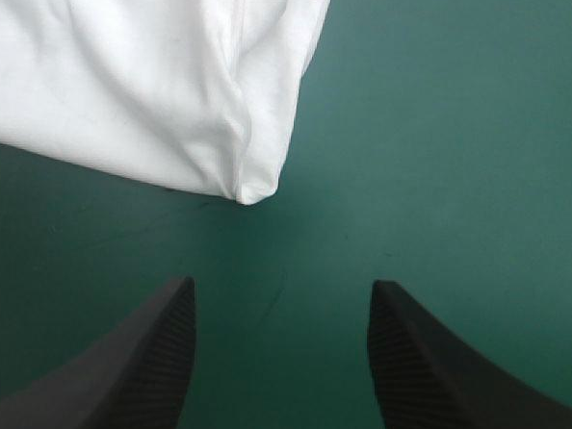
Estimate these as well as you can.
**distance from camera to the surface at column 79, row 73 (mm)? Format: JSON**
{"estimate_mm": 230}

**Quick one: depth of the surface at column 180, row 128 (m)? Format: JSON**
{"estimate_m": 0.214}

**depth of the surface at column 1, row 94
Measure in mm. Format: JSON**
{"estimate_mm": 227}

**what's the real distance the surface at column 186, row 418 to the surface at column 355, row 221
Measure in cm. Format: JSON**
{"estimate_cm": 13.8}

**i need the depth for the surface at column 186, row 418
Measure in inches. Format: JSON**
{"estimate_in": 10.3}

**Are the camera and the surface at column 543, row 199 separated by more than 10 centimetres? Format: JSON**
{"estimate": true}

